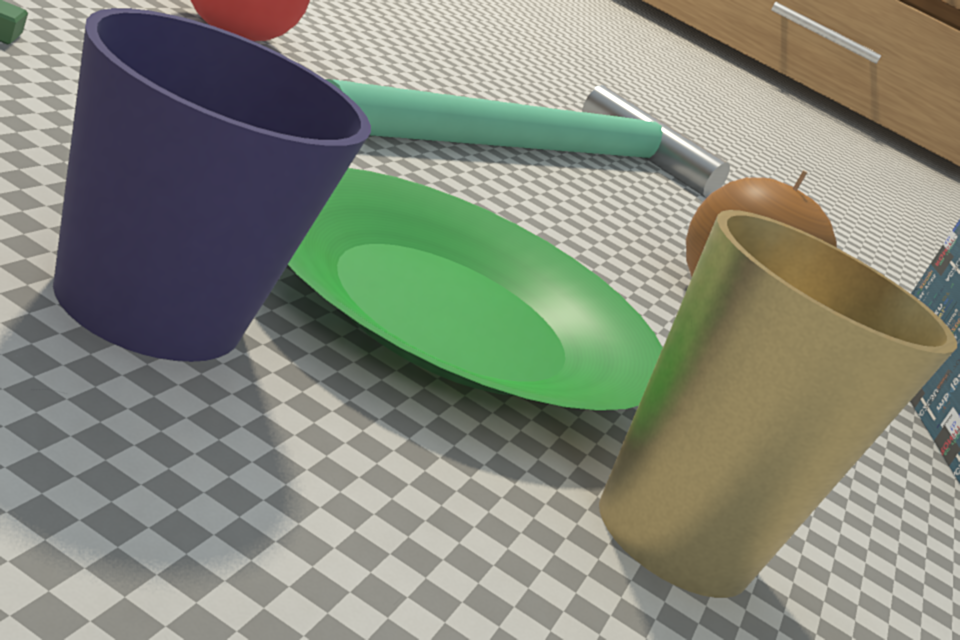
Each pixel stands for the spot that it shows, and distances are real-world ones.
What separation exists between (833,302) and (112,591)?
0.749 feet

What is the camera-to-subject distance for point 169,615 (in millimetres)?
249

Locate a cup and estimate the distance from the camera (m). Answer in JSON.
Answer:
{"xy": [762, 401], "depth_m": 0.315}

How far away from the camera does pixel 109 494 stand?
0.900ft

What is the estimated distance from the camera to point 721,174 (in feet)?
2.581

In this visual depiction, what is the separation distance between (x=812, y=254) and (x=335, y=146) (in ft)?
0.499

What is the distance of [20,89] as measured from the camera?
1.499 feet

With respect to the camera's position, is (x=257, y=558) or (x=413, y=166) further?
(x=413, y=166)

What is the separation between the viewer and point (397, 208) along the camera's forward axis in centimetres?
48.4

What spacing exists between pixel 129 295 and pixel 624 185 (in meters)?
0.451

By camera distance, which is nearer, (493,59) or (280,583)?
(280,583)

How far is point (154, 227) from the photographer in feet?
1.013

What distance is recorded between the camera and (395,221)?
0.478 metres

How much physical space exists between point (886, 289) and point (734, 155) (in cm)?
62.3

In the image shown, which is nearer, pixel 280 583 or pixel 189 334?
pixel 280 583

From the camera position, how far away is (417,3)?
3.112 ft

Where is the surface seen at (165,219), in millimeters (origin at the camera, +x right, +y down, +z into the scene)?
(-81, -26, 307)

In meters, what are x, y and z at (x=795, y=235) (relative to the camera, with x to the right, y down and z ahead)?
(0.096, -0.026, 0.364)
